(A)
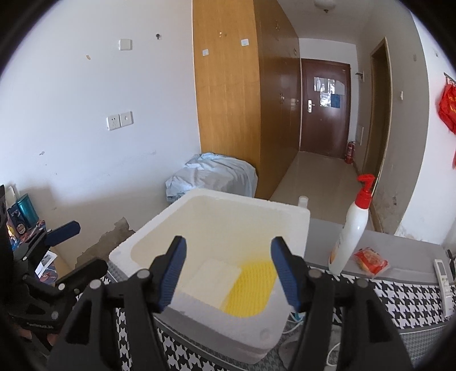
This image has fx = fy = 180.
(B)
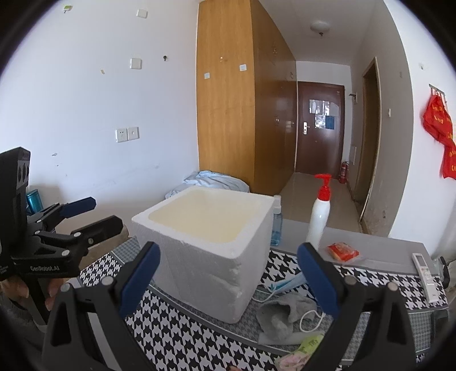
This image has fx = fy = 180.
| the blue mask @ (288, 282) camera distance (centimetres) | 26.9 |
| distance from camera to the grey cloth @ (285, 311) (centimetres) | 23.0 |
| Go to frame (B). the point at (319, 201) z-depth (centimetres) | 32.0 |
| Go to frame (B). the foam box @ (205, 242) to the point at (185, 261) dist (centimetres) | 4.3 |
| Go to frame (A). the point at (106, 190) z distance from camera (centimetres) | 88.6 |
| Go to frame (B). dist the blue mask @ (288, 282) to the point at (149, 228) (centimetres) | 24.7 |
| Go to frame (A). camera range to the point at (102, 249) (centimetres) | 87.4 |
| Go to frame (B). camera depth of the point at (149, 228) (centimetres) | 21.5 |
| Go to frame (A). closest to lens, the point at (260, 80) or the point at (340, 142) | point at (260, 80) |
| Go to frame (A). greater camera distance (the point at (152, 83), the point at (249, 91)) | point at (249, 91) |
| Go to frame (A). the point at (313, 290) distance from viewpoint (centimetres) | 6.3 |
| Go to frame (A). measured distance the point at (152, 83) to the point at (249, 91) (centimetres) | 71.0 |
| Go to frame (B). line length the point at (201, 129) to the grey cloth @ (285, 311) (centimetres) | 160.0 |
